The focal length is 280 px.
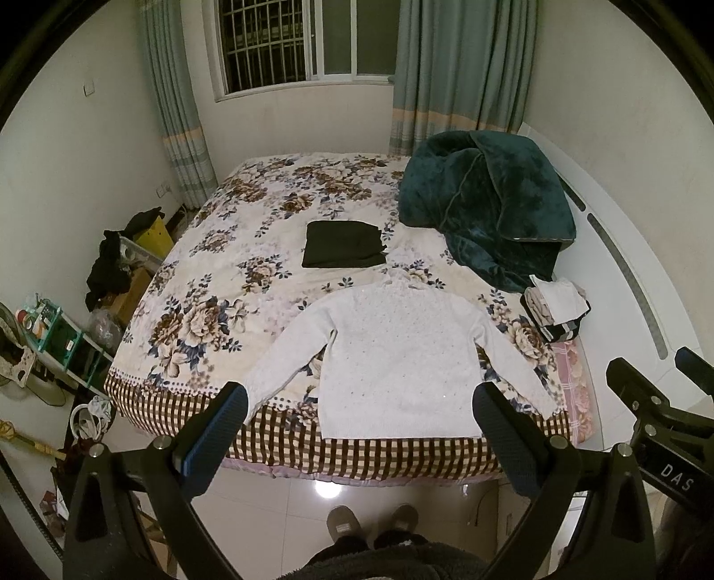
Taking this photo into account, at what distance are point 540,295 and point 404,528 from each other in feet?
3.519

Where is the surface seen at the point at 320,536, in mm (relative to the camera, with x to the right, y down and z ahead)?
(-158, 986, 832)

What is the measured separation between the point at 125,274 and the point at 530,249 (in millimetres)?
2341

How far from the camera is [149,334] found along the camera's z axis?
855 millimetres

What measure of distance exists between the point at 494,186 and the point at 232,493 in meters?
1.836

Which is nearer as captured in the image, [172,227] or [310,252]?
[310,252]

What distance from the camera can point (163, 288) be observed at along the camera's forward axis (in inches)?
39.52

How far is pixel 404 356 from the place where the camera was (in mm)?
819

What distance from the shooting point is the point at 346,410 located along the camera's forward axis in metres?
0.719

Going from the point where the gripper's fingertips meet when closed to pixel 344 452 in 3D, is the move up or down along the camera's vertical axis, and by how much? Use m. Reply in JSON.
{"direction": "down", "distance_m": 0.366}

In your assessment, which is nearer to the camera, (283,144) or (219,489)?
(219,489)

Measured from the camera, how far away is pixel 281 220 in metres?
1.234

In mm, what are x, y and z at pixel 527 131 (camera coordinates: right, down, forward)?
(1118, -1130, 1268)

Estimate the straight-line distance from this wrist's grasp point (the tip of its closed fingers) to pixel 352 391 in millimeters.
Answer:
659

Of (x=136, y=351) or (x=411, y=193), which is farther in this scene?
(x=411, y=193)

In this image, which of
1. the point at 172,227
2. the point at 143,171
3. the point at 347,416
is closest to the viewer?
the point at 347,416

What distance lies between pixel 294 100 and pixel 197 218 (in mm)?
1133

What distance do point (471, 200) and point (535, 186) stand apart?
12.55 inches

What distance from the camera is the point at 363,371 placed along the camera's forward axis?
78.9 cm

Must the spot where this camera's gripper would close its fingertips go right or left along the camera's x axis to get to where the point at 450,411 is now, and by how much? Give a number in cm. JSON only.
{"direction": "right", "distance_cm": 26.9}

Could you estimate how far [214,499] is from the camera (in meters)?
0.887

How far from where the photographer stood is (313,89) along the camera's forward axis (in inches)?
58.74

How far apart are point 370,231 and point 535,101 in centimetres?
150.7

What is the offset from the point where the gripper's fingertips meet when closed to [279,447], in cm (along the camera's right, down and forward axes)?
(-21.5, 36.2, 52.3)

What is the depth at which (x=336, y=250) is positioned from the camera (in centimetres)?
107.3

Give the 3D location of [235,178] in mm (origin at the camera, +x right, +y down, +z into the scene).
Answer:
(-812, -834, 1555)

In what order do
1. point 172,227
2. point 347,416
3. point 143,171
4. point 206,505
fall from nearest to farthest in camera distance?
point 347,416 < point 206,505 < point 143,171 < point 172,227
